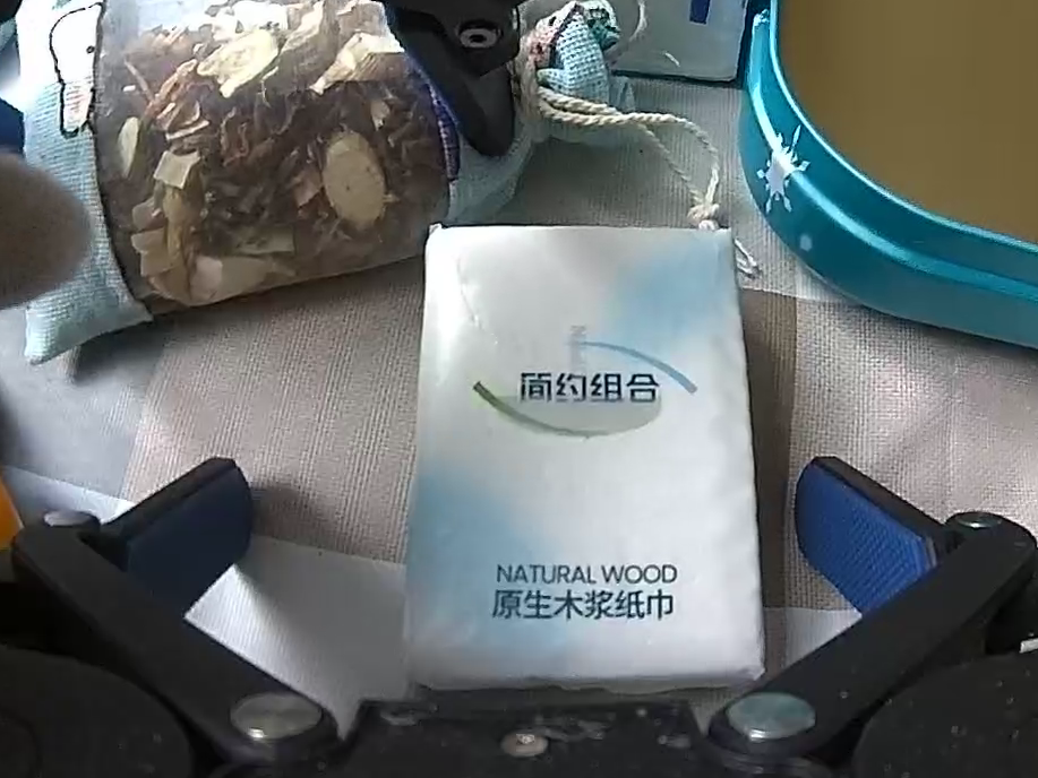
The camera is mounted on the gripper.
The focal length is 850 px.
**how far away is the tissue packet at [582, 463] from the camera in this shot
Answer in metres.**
0.113 m

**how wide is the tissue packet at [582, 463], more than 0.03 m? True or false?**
True

